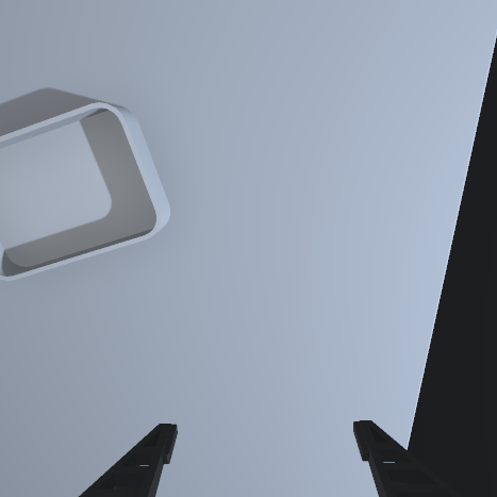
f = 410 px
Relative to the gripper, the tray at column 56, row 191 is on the left.
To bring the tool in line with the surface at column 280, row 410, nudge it right.
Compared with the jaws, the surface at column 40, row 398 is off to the left.
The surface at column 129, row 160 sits 270 mm from the gripper's fingertips.
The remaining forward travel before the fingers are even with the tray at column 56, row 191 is 237 mm.
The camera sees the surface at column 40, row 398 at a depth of 425 mm.
